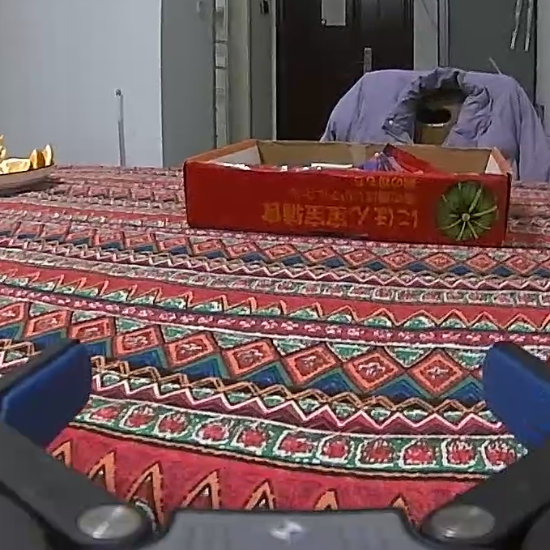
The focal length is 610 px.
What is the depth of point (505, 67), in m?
3.093
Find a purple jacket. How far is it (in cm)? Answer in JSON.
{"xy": [496, 117], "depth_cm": 141.8}
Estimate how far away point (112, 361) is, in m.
0.321
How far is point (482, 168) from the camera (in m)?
0.739
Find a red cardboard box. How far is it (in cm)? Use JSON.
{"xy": [236, 186], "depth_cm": 59.6}
